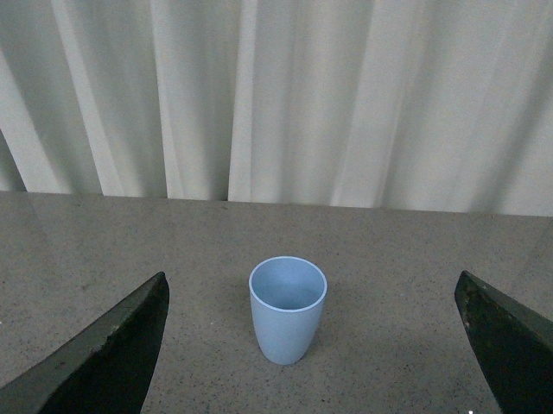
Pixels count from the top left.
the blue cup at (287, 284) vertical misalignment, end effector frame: down 8 in
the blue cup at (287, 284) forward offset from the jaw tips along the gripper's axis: 9 in
